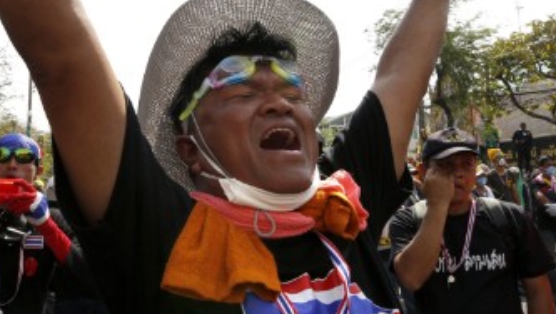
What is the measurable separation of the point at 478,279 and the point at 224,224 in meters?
2.09

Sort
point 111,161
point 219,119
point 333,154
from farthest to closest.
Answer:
point 333,154 > point 219,119 > point 111,161

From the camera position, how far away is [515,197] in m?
10.1

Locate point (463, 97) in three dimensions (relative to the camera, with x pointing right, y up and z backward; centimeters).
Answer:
(870, 280, -2863)

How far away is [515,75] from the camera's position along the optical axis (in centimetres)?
2794

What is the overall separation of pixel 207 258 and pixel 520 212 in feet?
8.11

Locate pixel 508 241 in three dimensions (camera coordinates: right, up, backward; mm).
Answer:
(1195, -435, -3197)

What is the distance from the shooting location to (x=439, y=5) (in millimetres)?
2001

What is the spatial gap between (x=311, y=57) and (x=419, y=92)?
1.22 feet

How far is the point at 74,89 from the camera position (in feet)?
3.72

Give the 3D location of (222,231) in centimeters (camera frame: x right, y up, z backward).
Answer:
(-12, -16, -136)

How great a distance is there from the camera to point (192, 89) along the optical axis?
1730 mm

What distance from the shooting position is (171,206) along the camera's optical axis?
1.34 metres

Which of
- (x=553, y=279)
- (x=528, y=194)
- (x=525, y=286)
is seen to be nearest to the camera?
(x=525, y=286)

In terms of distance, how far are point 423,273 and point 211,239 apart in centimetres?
184

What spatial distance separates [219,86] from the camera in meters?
1.63

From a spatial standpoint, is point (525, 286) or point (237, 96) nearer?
point (237, 96)

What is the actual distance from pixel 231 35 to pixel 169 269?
0.78 m

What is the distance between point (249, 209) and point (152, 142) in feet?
1.49

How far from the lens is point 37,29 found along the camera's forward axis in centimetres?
109

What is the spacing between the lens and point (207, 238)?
1.34m

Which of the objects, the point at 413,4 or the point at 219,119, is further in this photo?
the point at 413,4

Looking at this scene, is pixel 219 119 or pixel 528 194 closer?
pixel 219 119
